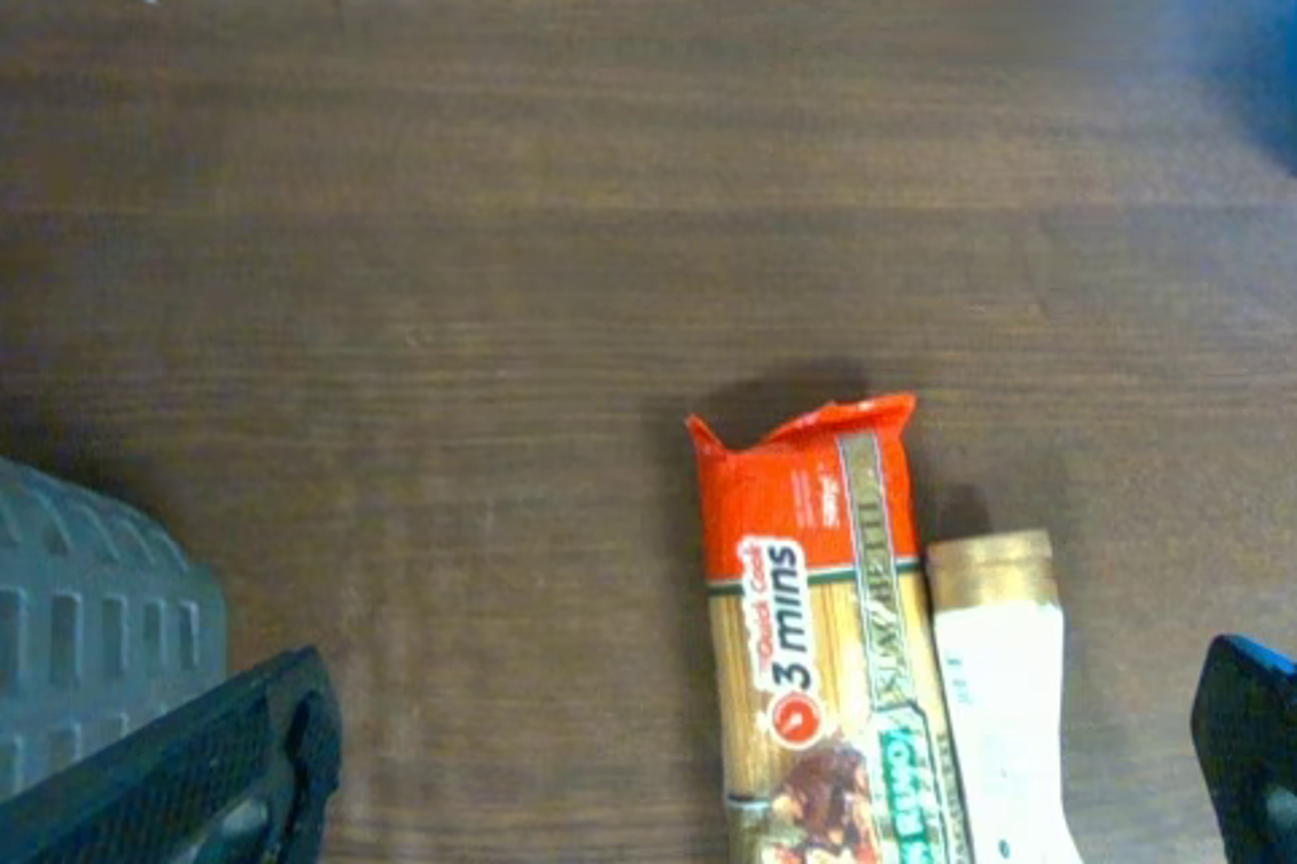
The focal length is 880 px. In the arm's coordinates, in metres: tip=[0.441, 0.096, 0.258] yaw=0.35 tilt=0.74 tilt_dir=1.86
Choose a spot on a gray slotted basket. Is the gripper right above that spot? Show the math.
Gray slotted basket: at (65, 612)
Spot straight below the gripper: (731, 648)
Error right in the image ≈ -0.179 m
Error up in the image ≈ 0.009 m
Image right, in the arm's axes = (cos(yaw), sin(yaw)) = (cos(0.35), sin(0.35)) = (0.939, 0.343)
Image up, in the arm's axes = (-sin(yaw), cos(yaw)) = (-0.343, 0.939)
Move = error right · image right + error up · image up = -0.179 · (0.939, 0.343) + 0.009 · (-0.343, 0.939) = (-0.171, -0.053) m
Goal = tip + move = (0.441, 0.096) + (-0.171, -0.053) = (0.270, 0.043) m
Distance to move = √((-0.171)² + (-0.053)²) = 0.179 m
Lined up (within 0.02 m)? 0.179 ≥ 0.02, so no
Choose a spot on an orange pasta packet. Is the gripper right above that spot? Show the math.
Orange pasta packet: at (838, 757)
Spot straight below the gripper: (731, 648)
Error right in the image ≈ 0.040 m
Error up in the image ≈ -0.037 m
Image right, in the arm's axes = (cos(yaw), sin(yaw)) = (cos(0.35), sin(0.35)) = (0.939, 0.343)
Image up, in the arm's axes = (-sin(yaw), cos(yaw)) = (-0.343, 0.939)
Move = error right · image right + error up · image up = 0.040 · (0.939, 0.343) + (-0.037) · (-0.343, 0.939) = (0.050, -0.021) m
Goal = tip + move = (0.441, 0.096) + (0.050, -0.021) = (0.491, 0.075) m
Distance to move = √(0.050² + (-0.021)²) = 0.054 m
Lined up (within 0.02 m)? 0.054 ≥ 0.02, so no
